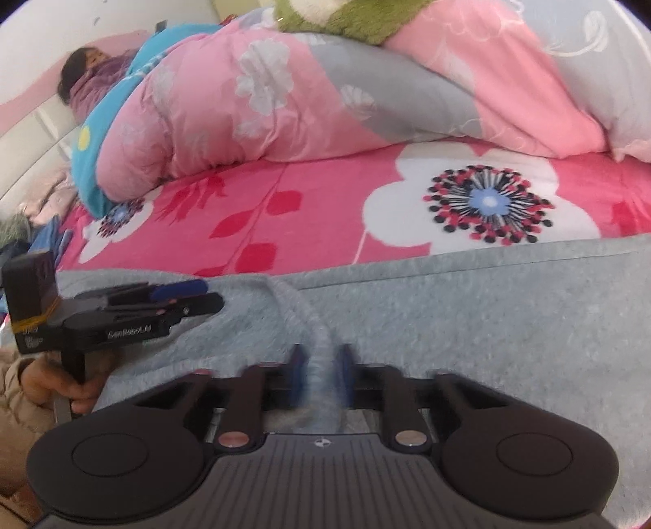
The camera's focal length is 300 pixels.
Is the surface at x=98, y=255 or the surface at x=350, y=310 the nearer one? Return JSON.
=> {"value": "surface at x=350, y=310"}
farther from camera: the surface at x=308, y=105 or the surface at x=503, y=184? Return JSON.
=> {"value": "surface at x=308, y=105"}
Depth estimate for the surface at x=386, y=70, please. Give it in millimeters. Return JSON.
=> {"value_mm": 272}
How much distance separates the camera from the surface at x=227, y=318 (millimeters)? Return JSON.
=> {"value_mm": 238}
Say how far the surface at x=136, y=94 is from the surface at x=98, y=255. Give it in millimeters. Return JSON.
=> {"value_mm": 301}
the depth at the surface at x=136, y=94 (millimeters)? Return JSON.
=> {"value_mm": 399}
